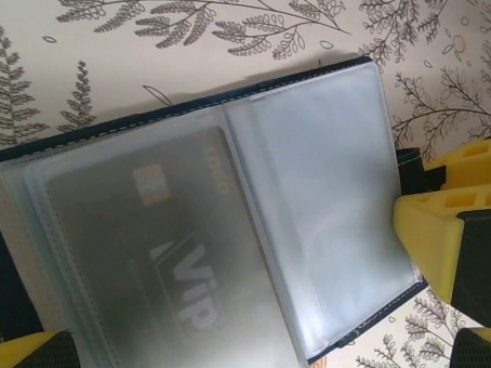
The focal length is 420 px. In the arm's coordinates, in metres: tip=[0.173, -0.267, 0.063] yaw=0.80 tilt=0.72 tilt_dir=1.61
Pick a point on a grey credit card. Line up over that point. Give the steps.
Grey credit card: at (157, 226)
Spot straight below the gripper: (196, 316)
Error right in the image ≈ -0.012 m
Error up in the image ≈ 0.028 m
Image right, in the arm's axes = (cos(yaw), sin(yaw)) = (cos(0.80), sin(0.80)) = (0.697, 0.717)
Image up, in the arm's axes = (-sin(yaw), cos(yaw)) = (-0.717, 0.697)
Move = error right × image right + error up × image up = -0.012 × (0.697, 0.717) + 0.028 × (-0.717, 0.697) = (-0.028, 0.011) m
New position = tip + move = (0.173, -0.267) + (-0.028, 0.011) = (0.145, -0.256) m
Distance to move = √((-0.028)² + 0.011²) = 0.030 m
Lined up to begin with (within 0.02 m)? 0.030 ≥ 0.02, so no
